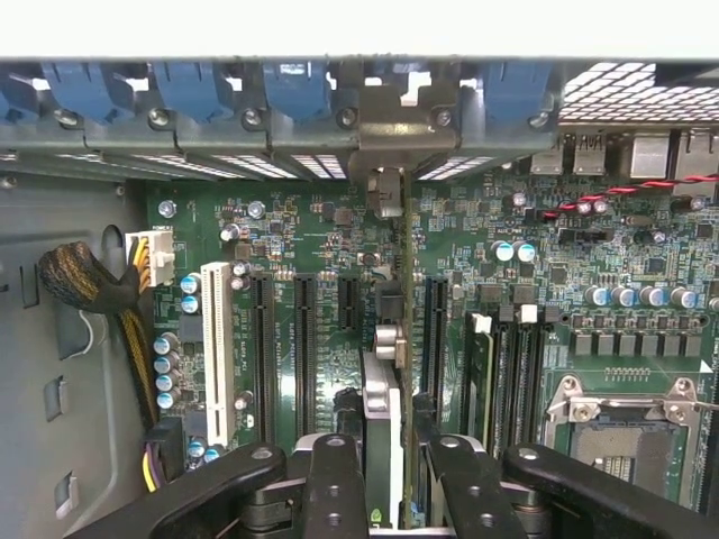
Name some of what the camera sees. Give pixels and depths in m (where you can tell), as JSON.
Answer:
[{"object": "gpu", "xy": [384, 404]}, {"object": "motherboard", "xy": [506, 226], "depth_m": 0.204}, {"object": "silver bracket", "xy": [384, 191]}, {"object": "square silver CPU socket", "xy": [624, 409], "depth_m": 0.213}]

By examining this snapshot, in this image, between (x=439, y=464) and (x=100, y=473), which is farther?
(x=100, y=473)

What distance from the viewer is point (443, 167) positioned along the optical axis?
13.7cm

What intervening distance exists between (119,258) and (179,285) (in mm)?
28

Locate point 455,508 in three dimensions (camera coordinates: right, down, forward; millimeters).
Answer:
(18, 43, 81)

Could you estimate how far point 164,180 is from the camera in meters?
0.197

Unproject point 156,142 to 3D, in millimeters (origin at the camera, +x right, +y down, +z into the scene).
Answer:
(-44, -29, 96)

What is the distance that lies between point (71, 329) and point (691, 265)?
26.8 centimetres

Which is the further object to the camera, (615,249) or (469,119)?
(615,249)

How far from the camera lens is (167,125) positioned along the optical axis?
94mm

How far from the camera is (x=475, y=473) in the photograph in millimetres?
94

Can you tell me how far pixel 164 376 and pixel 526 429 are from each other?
0.176 meters

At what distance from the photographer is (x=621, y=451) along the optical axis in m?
0.217

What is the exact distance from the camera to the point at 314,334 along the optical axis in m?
0.212

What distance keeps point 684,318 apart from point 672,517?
164mm

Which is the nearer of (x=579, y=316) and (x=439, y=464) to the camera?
(x=439, y=464)

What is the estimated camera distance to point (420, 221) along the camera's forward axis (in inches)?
8.06

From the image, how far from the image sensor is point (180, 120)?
9.4cm
